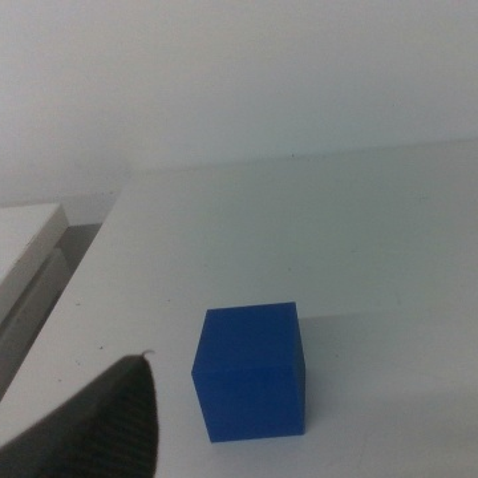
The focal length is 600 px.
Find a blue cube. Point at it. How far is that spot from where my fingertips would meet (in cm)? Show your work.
Where the fingertips would meet: pixel (338, 396), depth ≈ 11.9 cm
Blue cube: pixel (248, 357), depth ≈ 29.2 cm
Forward = object depth - fingertip depth = 29.2 - 11.9 = 17.3 cm
Right of the fingertips ≈ -3.7 cm
Down from the fingertips ≈ 2.6 cm
Distance = √(forward² + right² + down²) = √(17.3² + (-3.7)² + 2.6²) = 17.9 cm
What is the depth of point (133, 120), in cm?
60.3
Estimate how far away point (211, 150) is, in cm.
62.1
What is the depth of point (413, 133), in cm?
61.3
